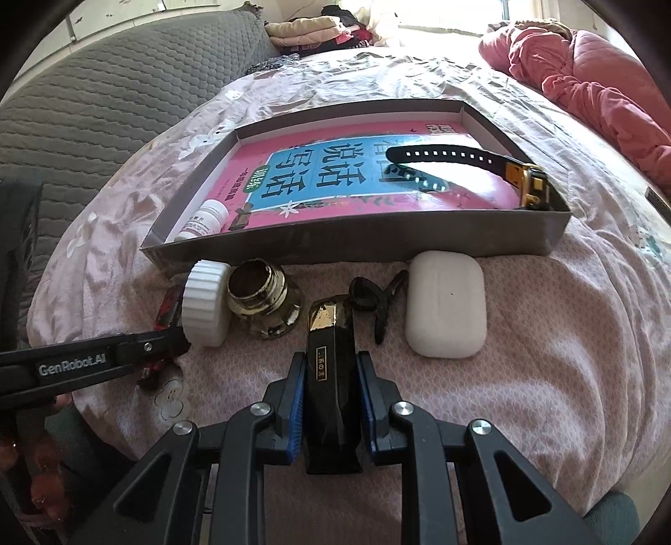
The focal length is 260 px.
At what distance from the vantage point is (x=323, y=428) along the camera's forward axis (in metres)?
0.087

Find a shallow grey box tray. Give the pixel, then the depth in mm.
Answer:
[378, 241], 136 mm

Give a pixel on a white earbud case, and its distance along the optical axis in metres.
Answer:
(447,304), 0.120 metres

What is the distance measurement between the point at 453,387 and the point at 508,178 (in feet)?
0.492

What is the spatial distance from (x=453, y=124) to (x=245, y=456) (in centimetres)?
34.7

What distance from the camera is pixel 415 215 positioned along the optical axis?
0.387ft

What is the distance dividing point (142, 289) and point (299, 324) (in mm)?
150

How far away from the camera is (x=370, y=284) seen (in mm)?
141

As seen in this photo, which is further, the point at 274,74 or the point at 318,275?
the point at 274,74

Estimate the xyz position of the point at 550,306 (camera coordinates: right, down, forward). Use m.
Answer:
(0.126, 0.008, 0.110)

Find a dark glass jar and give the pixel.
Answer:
(264, 300)

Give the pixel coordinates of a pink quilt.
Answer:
(587,84)

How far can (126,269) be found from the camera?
0.198 metres

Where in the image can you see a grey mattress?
[105,97]

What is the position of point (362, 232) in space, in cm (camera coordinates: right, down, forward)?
(1.6, -3.2, 13.2)

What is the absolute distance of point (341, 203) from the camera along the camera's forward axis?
0.585ft

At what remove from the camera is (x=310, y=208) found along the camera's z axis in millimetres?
181

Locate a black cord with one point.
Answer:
(378, 298)

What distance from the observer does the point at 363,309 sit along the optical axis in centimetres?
13.8

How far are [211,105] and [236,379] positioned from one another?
0.712 m

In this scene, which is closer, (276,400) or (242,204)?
(276,400)

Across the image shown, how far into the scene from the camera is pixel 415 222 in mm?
122

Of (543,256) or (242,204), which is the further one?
(242,204)
